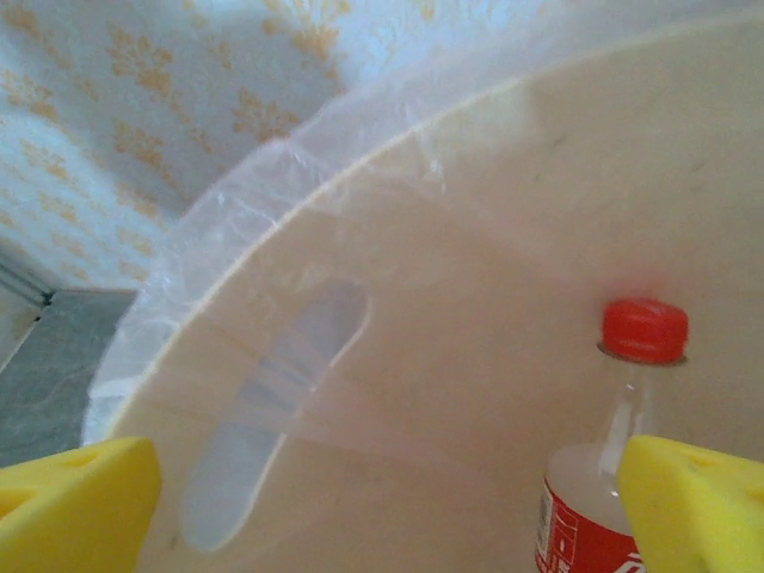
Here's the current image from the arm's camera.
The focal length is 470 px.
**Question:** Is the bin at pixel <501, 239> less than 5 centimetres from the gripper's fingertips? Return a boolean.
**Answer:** False

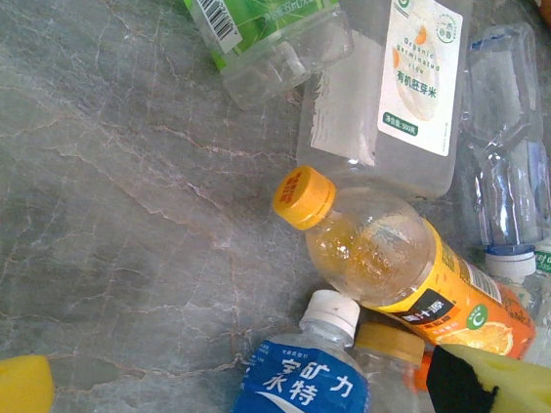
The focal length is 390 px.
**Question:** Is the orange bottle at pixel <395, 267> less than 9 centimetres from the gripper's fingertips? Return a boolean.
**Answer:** False

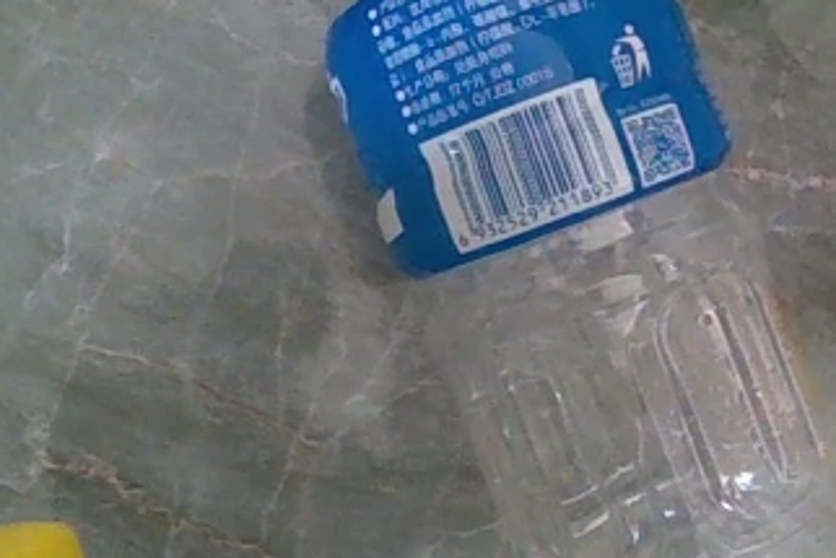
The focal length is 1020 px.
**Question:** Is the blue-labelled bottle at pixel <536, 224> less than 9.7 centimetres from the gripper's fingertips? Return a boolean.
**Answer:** True

